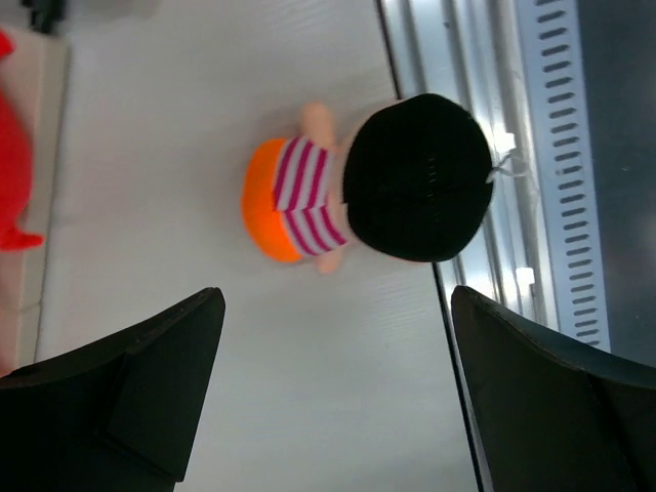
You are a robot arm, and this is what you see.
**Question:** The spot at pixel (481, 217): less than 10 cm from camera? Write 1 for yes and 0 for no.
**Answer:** 0

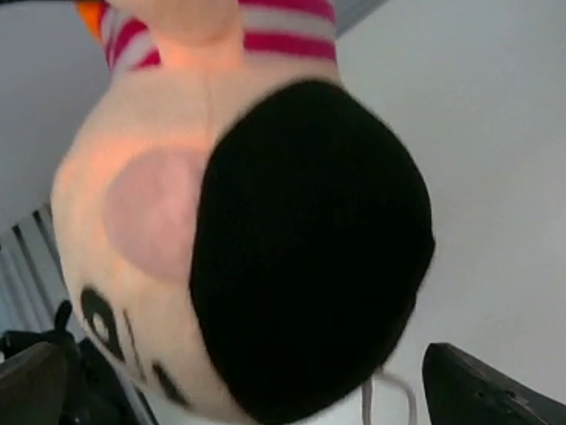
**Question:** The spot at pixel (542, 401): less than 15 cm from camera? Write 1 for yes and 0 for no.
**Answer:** 1

